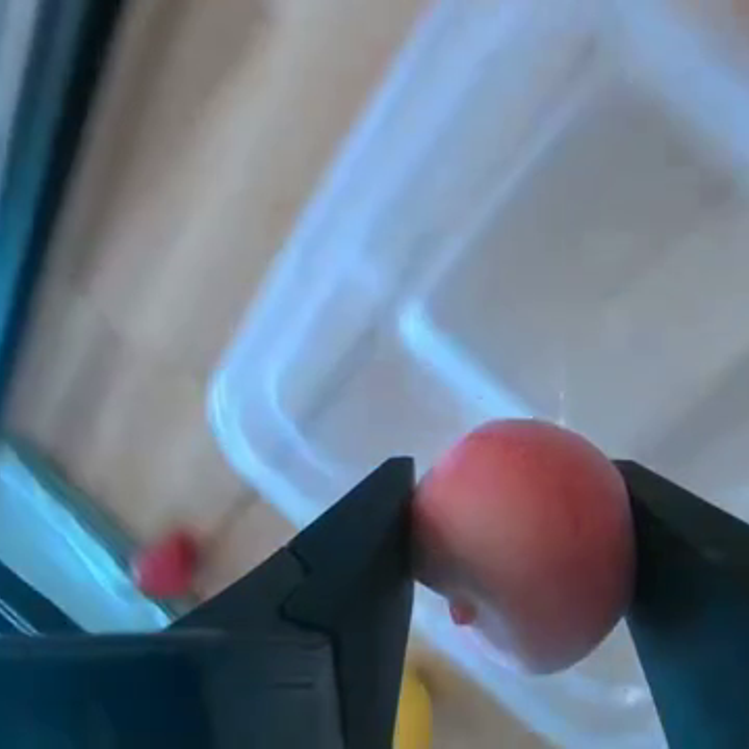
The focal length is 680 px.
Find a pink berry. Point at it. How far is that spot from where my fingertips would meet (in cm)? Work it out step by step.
Where the fingertips would meet: pixel (530, 490), depth ~ 10.9 cm
Pink berry: pixel (523, 546), depth ~ 8.4 cm
Ahead = object depth - fingertip depth = 8.4 - 10.9 = -2.5 cm
Right of the fingertips ~ -0.3 cm
Down from the fingertips ~ 0.3 cm
Total distance = sqrt(ahead**2 + right**2 + down**2) = sqrt((-2.5)**2 + (-0.3)**2 + 0.3**2) = 2.5 cm
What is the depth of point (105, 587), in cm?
42.9
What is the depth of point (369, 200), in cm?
22.7
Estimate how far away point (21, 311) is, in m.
0.334
